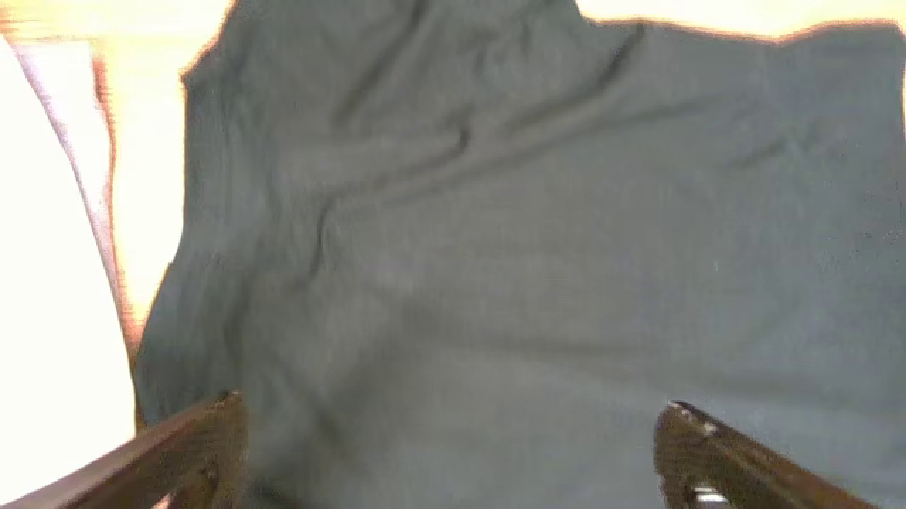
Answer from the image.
**What's the left-right separation from the fingertips to the black fabric seen at (545, 219)? A rough figure will do. Reply in plain English.**
Just about 7 centimeters right.

**How far forward, along the gripper's axis, is the black fabric seen at (545, 219) from the tips of the jaws? A rough figure will do. Reply in plain English.**
That'd be 25 centimeters.

